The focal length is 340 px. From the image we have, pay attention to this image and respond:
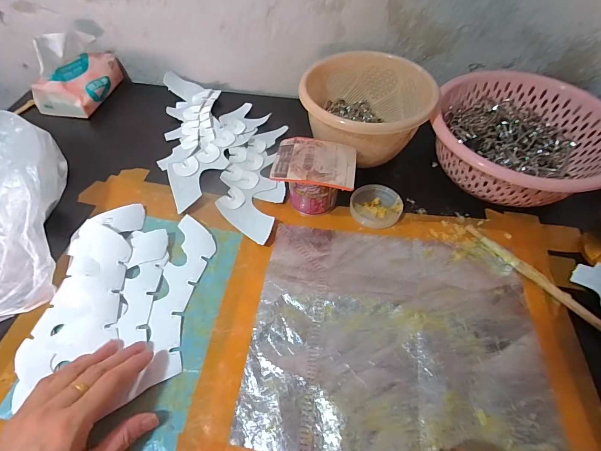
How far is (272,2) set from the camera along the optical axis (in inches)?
19.29

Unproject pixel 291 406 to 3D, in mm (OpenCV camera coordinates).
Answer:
(-9, 166, 310)

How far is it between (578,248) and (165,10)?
662mm

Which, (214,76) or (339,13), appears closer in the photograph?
(339,13)

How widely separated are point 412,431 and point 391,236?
0.683 feet

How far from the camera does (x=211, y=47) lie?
562mm

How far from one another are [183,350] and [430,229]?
0.32 m

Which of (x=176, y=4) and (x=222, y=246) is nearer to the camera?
(x=222, y=246)

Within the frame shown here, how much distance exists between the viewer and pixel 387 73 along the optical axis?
1.625 ft

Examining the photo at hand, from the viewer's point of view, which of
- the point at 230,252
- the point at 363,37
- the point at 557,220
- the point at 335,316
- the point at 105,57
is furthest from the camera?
the point at 105,57

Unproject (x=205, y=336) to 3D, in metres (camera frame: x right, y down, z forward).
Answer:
(-0.100, 0.116, 0.346)

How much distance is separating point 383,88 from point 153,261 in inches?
16.08

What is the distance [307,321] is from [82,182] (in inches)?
14.59

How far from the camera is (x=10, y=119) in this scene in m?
0.41

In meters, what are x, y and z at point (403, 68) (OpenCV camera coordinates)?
(0.141, -0.216, 0.475)

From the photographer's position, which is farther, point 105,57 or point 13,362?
point 105,57

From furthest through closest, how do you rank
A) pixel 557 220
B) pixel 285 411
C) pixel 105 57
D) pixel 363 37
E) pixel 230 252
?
pixel 105 57 → pixel 363 37 → pixel 557 220 → pixel 230 252 → pixel 285 411

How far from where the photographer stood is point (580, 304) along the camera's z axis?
36.3cm

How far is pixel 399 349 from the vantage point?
34.7 cm

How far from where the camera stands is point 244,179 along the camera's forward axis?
0.47 metres

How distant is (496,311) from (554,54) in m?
0.36

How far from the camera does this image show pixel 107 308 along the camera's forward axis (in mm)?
349

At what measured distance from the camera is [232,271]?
15.40 inches
